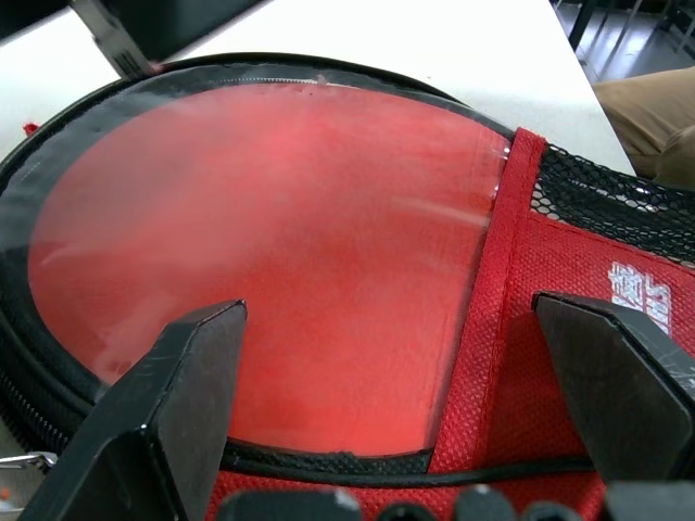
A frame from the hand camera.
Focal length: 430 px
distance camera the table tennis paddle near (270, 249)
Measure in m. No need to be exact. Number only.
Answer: 0.12
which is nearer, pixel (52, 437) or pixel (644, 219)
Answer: pixel (52, 437)
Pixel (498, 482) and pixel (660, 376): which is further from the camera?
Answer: pixel (498, 482)
